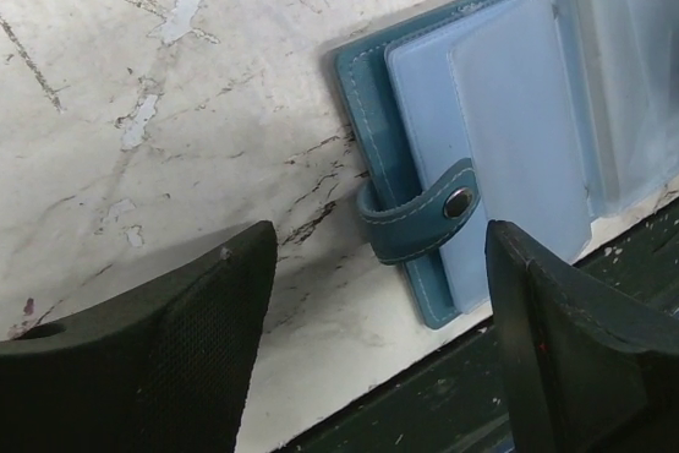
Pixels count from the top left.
Is the card holder seen at x=529, y=94 less than 4 cm from the gripper's fingertips?
=> no
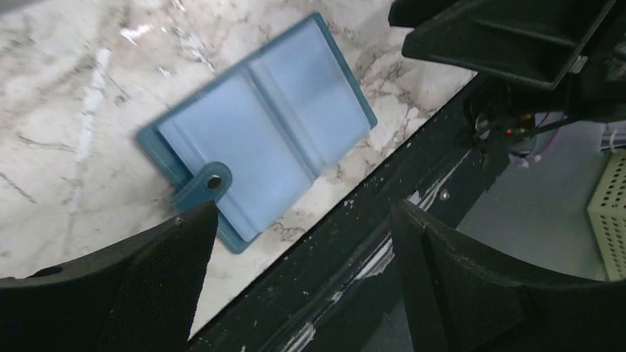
Is the card holder seen at x=273, y=122 less than 16 cm from the gripper's fingertips?
=> yes
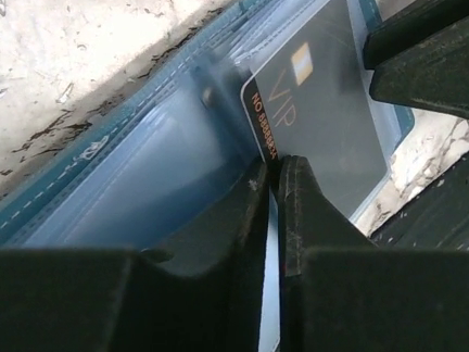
Is the black card less than 1.1 cm from the gripper's fingertips?
=> no
